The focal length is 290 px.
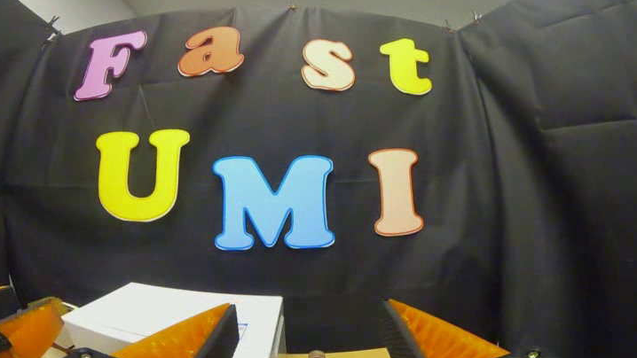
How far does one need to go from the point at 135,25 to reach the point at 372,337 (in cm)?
154.5

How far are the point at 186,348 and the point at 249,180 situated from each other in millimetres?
688

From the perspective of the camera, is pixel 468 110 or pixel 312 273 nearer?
pixel 312 273

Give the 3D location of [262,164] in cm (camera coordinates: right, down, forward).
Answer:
(-15.6, -4.6, 76.9)

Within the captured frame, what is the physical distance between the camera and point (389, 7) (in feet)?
5.08

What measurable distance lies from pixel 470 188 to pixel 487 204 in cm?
8.0

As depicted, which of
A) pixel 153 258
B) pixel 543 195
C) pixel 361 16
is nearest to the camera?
pixel 543 195

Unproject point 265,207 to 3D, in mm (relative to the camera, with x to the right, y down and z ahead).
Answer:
(-142, 88, 747)

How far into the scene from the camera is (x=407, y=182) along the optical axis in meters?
0.81

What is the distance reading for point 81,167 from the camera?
0.69 meters

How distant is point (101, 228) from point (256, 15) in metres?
1.00

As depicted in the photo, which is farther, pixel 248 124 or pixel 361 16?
pixel 361 16

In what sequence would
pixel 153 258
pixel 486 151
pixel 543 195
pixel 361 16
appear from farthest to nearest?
pixel 361 16 > pixel 486 151 > pixel 153 258 > pixel 543 195

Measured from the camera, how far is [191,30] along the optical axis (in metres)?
0.83

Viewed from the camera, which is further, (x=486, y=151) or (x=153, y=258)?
(x=486, y=151)

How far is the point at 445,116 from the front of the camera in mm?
866

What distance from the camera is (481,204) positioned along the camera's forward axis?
2.549 ft

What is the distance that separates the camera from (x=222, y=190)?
0.75 metres

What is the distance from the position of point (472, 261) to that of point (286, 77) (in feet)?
2.88

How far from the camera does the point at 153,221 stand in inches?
27.67

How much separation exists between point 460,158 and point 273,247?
0.66 metres

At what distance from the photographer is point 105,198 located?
0.69m

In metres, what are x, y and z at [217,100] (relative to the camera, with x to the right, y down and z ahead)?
(-0.302, -0.272, 0.787)
